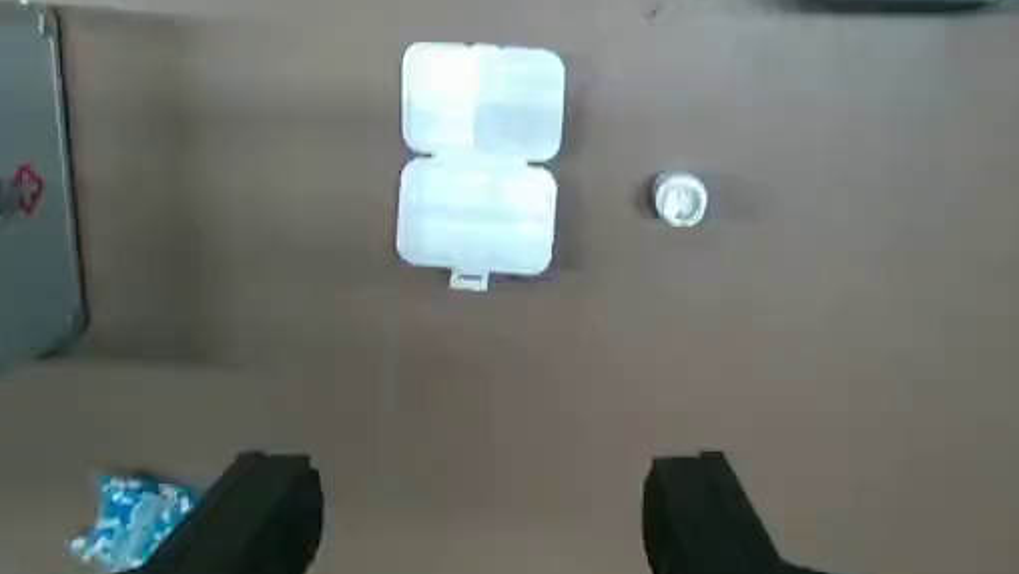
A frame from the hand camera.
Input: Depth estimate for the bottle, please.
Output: 51 centimeters
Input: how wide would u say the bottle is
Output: 4 centimeters
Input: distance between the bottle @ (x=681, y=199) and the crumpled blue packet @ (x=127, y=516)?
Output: 50 centimeters
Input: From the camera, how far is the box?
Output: 54 centimeters
